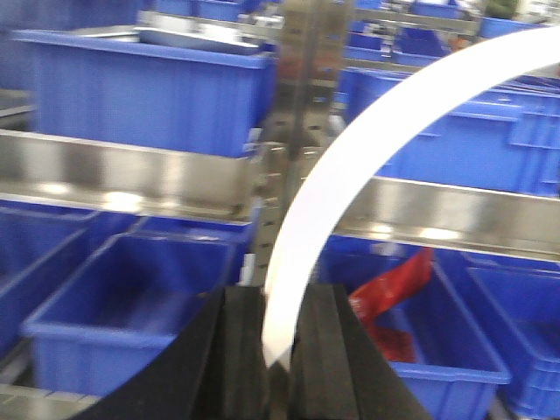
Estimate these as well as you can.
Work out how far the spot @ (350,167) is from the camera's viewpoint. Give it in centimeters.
Roughly 9.3 cm from the viewpoint.

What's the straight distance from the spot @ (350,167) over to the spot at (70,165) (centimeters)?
They're about 62.7 cm apart.

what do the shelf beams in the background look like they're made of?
bare metal, likely steel

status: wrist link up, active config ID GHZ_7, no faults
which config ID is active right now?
The active config ID is GHZ_7.

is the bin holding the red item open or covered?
It's open at the top.

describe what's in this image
A dark gripper holds a curved white strip in front of a metal rack of blue bins, one of which has a red item in it.

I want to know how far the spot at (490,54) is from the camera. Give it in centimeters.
About 8.9 cm from the camera.

